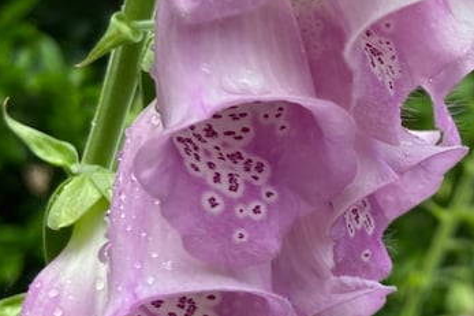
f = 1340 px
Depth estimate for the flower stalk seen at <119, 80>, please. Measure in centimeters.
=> 20.4 centimeters
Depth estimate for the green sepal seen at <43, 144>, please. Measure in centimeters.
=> 21.5 centimeters
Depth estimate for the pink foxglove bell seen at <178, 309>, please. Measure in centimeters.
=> 19.4 centimeters
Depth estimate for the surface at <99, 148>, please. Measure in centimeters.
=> 21.1 centimeters
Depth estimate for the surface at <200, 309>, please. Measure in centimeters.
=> 19.5 centimeters
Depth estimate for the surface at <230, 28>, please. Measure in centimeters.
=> 18.6 centimeters
